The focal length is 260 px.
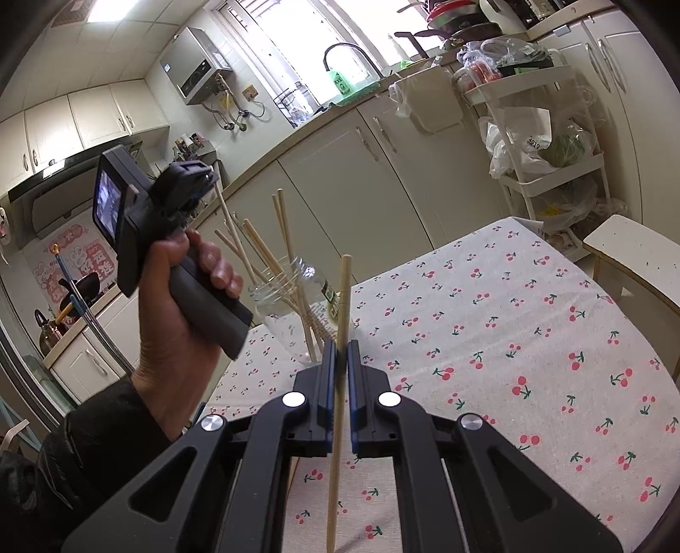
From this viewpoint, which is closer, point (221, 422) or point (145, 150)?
point (221, 422)

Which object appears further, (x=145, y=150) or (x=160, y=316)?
(x=145, y=150)

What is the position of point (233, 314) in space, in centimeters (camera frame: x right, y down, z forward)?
(-8.5, 2.3, 19.3)

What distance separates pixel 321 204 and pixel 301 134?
296 mm

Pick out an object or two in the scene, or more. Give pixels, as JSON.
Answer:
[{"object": "chopstick", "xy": [341, 382]}]

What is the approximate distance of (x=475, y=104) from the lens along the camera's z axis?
54.4 centimetres

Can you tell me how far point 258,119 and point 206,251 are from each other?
1578 millimetres

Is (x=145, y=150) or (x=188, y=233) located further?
(x=145, y=150)

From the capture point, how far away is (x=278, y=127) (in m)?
1.354

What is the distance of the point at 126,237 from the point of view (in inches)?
5.43

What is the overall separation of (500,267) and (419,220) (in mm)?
749

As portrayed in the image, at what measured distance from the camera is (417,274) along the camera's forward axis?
0.339 metres

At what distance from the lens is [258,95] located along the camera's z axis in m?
1.247

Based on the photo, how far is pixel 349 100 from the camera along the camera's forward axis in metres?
0.743

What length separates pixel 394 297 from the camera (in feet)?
1.077

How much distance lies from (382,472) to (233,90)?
6.249 feet

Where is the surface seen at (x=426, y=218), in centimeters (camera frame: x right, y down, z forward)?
(32.1, -25.4, 93.3)

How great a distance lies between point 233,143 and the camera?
145.4 centimetres
